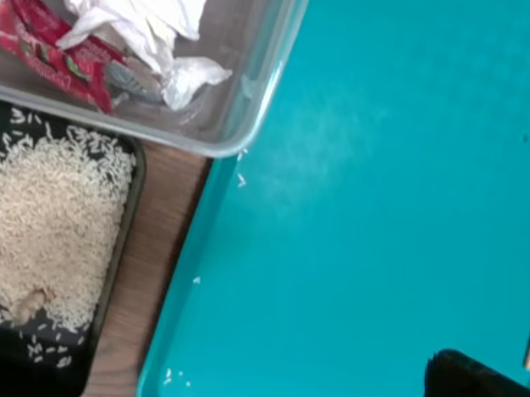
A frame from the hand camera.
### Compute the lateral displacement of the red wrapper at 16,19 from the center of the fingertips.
That's 0.10 m to the left.

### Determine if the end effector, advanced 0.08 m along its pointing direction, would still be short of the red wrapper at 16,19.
yes

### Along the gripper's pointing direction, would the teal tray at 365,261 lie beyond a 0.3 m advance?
no

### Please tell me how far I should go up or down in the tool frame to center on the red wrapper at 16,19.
Shift 0.05 m up.

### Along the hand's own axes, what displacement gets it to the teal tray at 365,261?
You'd move 0.11 m to the right, 0.11 m down and 0.21 m forward.

